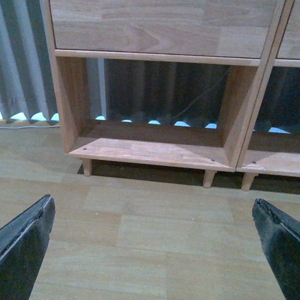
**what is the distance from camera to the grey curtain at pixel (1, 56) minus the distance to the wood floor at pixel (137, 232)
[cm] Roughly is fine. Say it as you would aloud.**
twenty-seven centimetres

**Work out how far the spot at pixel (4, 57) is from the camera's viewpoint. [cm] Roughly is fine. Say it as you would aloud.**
one hundred three centimetres

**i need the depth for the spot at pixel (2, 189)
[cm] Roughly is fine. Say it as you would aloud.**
eighty-seven centimetres

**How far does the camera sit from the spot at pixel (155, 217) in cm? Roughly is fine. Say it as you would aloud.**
eighty-one centimetres

